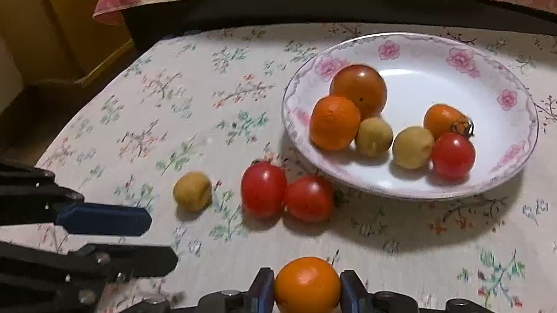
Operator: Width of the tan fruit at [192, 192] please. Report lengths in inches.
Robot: 1.1 inches.
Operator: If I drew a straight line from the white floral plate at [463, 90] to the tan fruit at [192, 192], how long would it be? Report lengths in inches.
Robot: 8.9 inches.
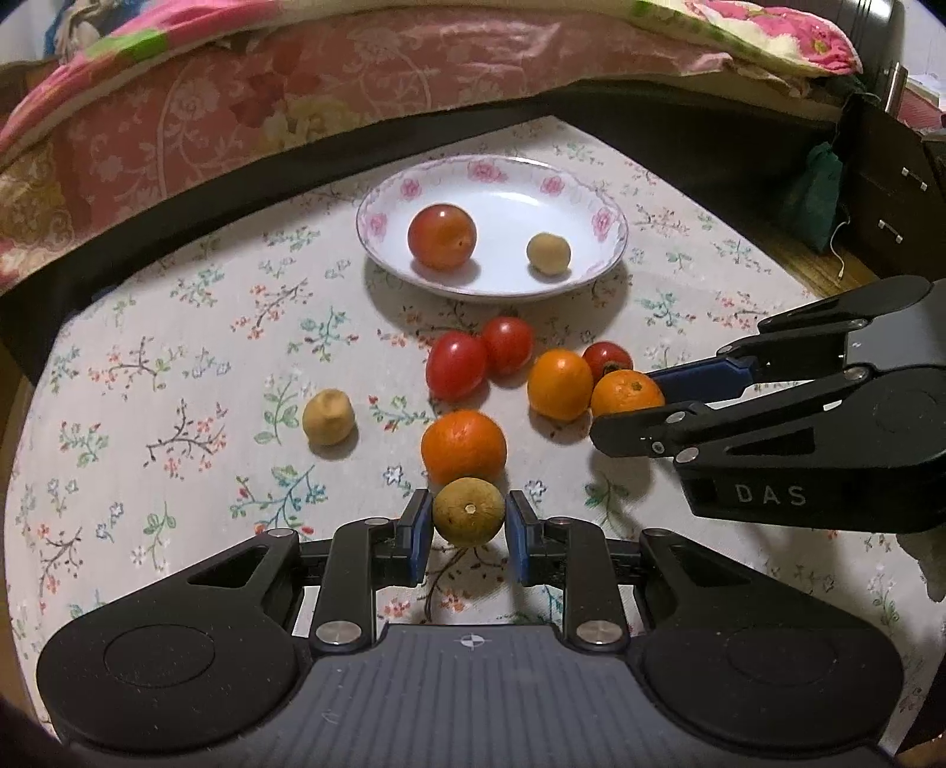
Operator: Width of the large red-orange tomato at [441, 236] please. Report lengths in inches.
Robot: 1.7 inches.
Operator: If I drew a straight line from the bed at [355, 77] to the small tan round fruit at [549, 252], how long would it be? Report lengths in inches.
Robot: 9.5 inches.
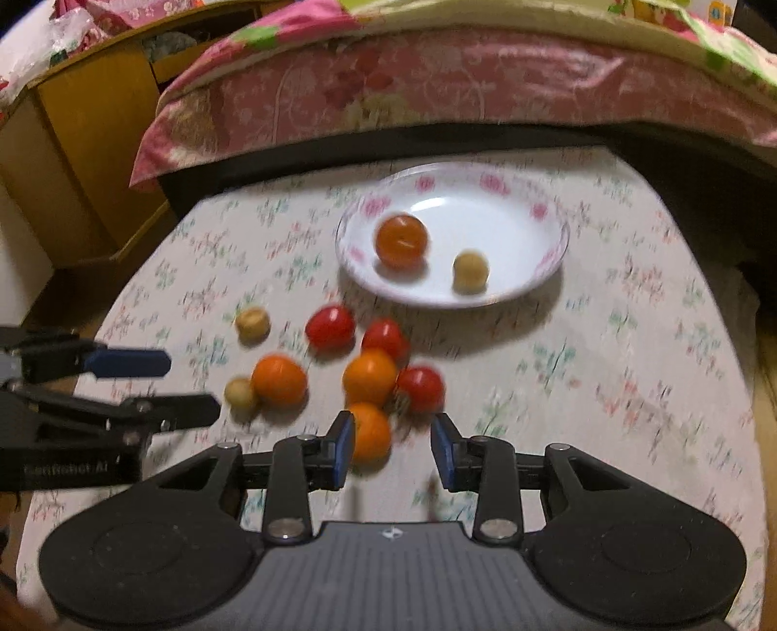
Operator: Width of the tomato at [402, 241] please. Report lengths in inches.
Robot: 1.6 inches.
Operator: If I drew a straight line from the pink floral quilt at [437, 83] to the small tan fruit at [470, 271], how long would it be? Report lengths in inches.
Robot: 9.4 inches.
